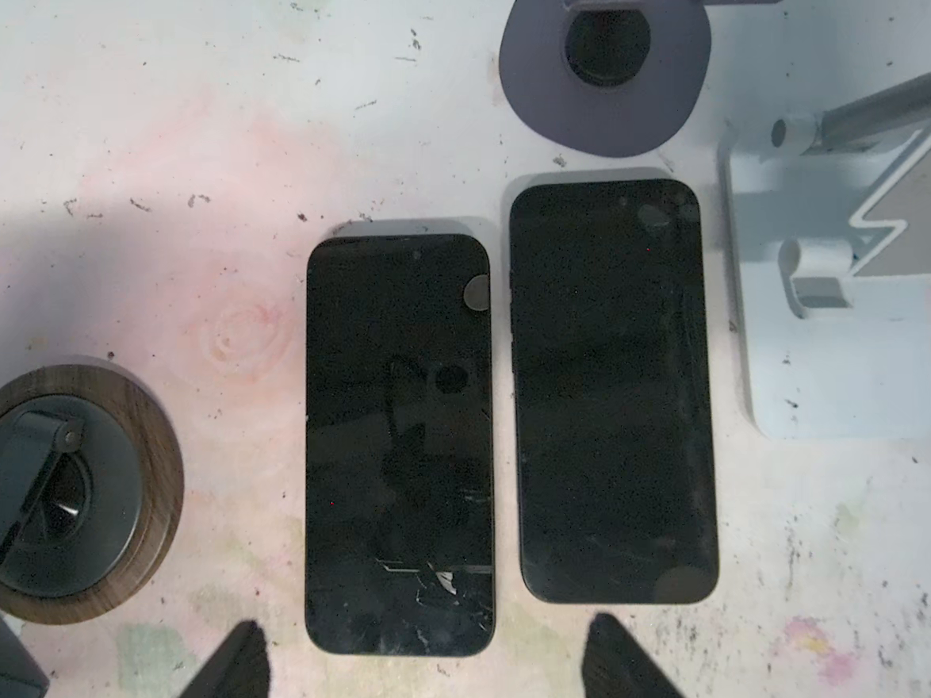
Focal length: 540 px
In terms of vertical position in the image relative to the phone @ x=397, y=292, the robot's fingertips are further down.
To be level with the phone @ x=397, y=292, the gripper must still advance 13.5cm.
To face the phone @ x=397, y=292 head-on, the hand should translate 0.7cm to the left and 0.7cm up.
